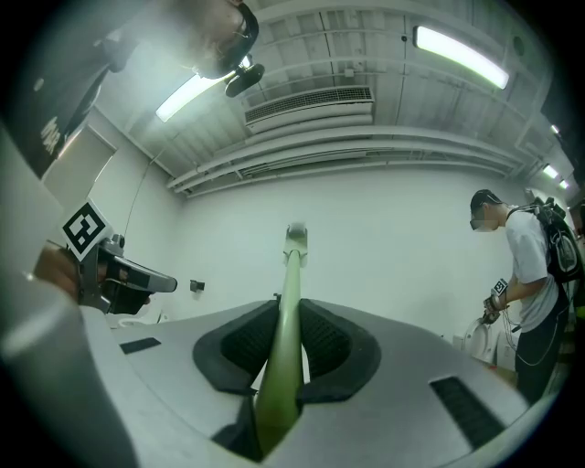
Q: As seen in the photo, which lies farther from the camera: the spot at pixel 413,215 or the handle located at 289,284? Tell me briefly.
A: the spot at pixel 413,215
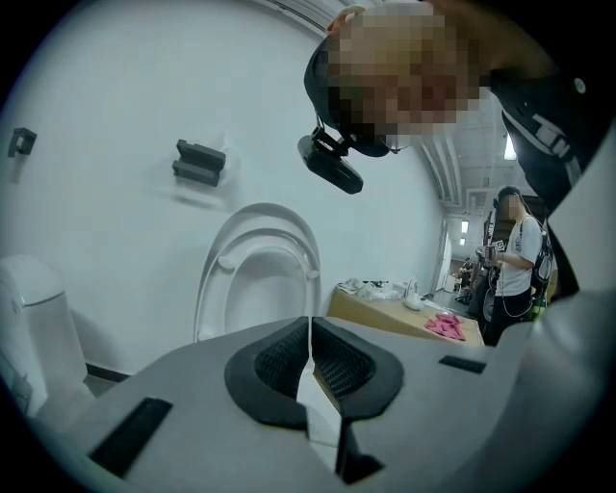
Q: As seen in the photo, which lies farther from the camera: the spot at pixel 376,296 or the spot at pixel 400,288? Tell me briefly.
A: the spot at pixel 400,288
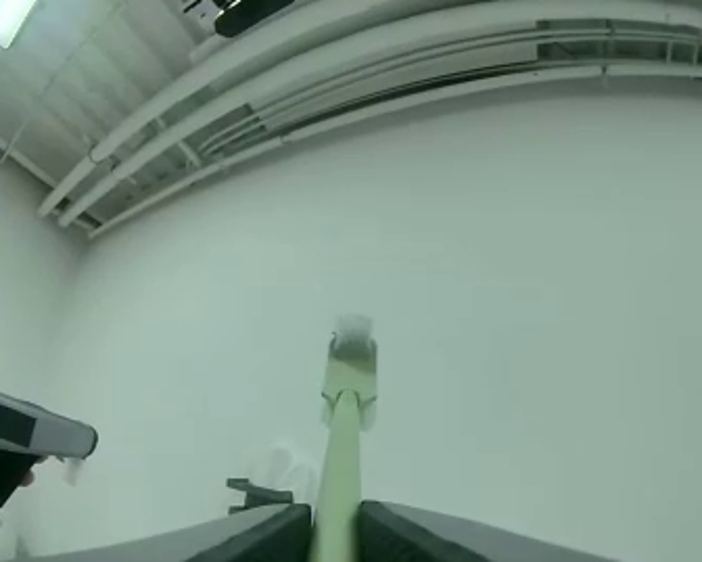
Q: As seen in the photo, which lies farther from the camera: the spot at pixel 67,352 or the spot at pixel 475,113? Tell me briefly.
A: the spot at pixel 67,352
